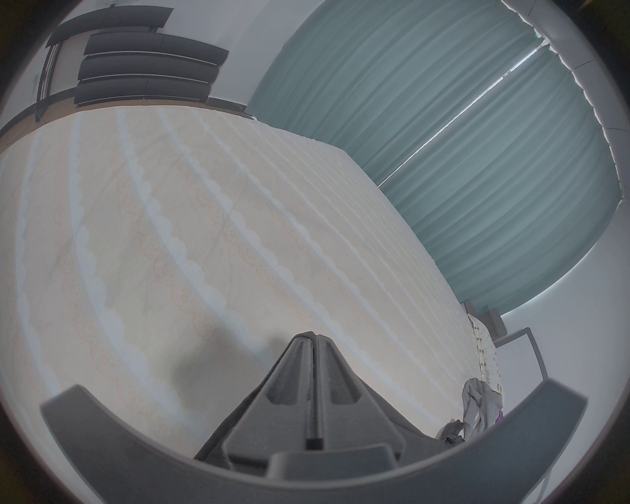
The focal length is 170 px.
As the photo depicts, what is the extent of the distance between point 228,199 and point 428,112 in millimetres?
1470

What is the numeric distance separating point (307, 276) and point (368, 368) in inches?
5.74

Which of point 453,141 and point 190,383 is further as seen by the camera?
point 453,141

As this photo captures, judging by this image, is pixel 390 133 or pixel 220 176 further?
pixel 390 133

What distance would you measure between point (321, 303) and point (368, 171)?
1315mm

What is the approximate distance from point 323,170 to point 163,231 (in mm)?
460

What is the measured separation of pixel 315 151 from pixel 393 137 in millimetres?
896

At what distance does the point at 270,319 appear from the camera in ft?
0.50

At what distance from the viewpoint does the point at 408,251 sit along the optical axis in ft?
1.99

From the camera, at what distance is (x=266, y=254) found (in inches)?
7.60

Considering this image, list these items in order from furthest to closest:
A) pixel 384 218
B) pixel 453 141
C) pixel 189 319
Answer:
pixel 453 141, pixel 384 218, pixel 189 319

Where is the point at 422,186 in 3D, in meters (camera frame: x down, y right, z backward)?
(-0.487, 0.799, -1.094)

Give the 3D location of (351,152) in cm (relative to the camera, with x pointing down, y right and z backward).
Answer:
(-80.2, 29.5, -124.4)

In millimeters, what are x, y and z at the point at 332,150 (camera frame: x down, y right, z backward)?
(-514, 86, -781)

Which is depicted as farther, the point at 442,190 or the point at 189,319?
the point at 442,190

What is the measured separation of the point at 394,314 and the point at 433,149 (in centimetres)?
128.5

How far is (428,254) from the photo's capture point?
3.034 feet

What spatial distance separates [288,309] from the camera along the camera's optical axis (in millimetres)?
172

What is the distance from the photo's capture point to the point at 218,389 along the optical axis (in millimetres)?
93

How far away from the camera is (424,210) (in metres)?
1.15

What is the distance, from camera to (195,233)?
0.486ft

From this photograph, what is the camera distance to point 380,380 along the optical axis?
190 millimetres

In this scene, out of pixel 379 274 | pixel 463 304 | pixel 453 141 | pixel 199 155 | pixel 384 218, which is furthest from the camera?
pixel 463 304
